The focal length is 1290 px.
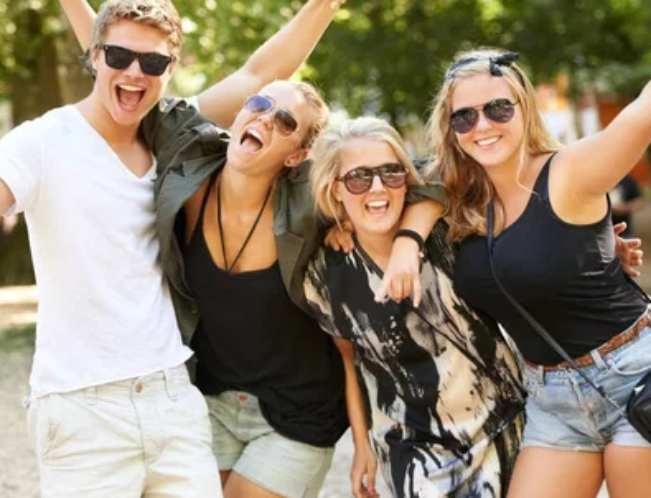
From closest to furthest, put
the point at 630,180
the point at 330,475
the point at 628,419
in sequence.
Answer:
the point at 628,419
the point at 330,475
the point at 630,180

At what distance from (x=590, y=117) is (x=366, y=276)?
128 feet

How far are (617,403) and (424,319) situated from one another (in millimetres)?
582

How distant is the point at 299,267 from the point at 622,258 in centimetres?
100

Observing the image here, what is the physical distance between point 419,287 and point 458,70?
71 centimetres

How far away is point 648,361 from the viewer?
3613mm

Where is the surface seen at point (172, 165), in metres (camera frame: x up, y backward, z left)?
(0.24, -3.72, 0.44)

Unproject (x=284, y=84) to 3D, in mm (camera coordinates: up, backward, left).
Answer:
(488, -3849, 123)

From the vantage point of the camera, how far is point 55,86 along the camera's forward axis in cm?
1736

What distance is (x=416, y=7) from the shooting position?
69.3ft

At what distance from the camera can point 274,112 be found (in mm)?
3751

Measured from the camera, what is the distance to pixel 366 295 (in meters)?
3.73

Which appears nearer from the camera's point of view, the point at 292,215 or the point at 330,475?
the point at 292,215

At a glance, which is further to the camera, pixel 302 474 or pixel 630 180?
pixel 630 180

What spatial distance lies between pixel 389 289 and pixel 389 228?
26 cm

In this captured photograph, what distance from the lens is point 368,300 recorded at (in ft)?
12.2

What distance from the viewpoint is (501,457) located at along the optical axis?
12.5 feet

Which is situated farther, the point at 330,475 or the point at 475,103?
the point at 330,475

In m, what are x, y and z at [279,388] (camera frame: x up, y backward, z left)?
(-0.42, -3.90, 0.14)

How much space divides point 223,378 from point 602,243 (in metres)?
1.19

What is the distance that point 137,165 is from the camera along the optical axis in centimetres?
374

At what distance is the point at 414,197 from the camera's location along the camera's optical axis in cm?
380

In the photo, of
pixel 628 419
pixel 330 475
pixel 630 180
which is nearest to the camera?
pixel 628 419
